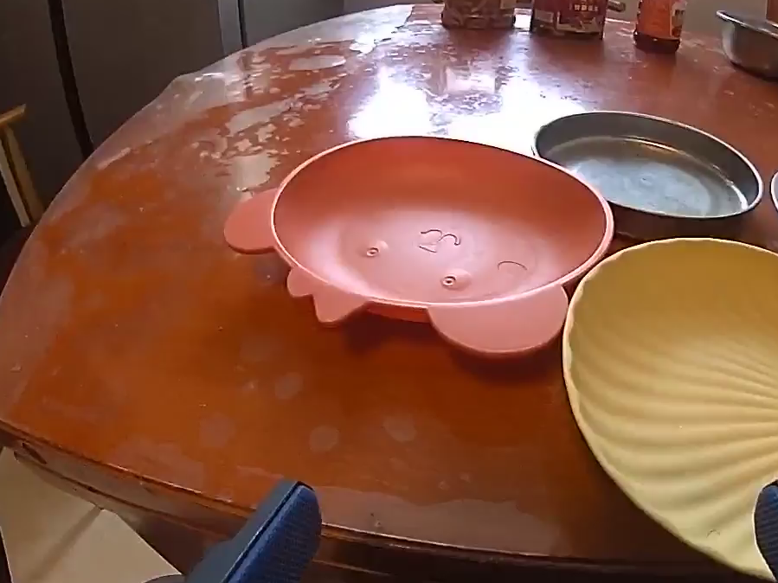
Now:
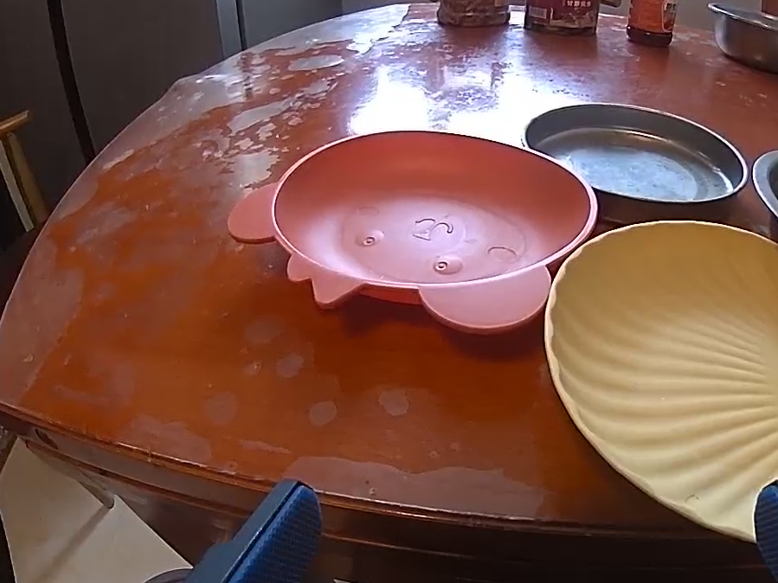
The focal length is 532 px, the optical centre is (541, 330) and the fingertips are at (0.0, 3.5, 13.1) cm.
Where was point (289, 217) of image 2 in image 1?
[289, 226]
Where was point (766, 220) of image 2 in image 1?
out of view
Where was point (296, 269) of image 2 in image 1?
[296, 283]
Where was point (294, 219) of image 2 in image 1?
[295, 228]
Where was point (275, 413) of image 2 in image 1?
[273, 436]
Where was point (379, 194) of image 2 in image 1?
[383, 202]
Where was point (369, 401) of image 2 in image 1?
[372, 427]
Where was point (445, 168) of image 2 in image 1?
[452, 176]
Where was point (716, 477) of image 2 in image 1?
[734, 511]
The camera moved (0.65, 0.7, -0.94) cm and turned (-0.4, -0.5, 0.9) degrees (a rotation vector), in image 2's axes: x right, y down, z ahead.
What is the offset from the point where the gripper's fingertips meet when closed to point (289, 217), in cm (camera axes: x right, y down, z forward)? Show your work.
Match in image 1: (289, 226)
Lens distortion: too large to triangulate
Depth ≈ 22.2 cm
Right of the camera ≈ -11.6 cm
Down from the camera ≈ -5.2 cm
Offset = (right, down, depth) - fingertips = (-11.6, -5.2, 22.2) - (0.0, 3.5, 13.1) = (-11.6, -8.7, 9.1) cm
Between the fingers? no
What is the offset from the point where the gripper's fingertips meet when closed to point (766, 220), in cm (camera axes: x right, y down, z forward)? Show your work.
Match in image 1: out of view, so can't triangulate
Depth ≈ 29.7 cm
Right of the camera ≈ 13.6 cm
Down from the camera ≈ -6.7 cm
Offset = (right, down, depth) - fingertips = (13.6, -6.7, 29.7) - (0.0, 3.5, 13.1) = (13.6, -10.2, 16.6) cm
Between the fingers? no
